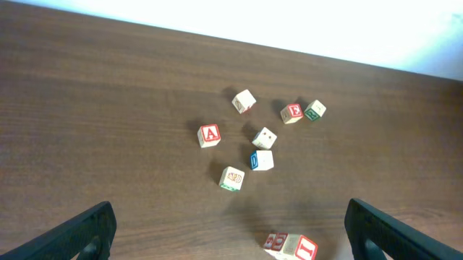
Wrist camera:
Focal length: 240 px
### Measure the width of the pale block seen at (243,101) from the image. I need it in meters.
Approx. 0.042 m.

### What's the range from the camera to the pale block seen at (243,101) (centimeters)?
Approx. 45.6 cm.

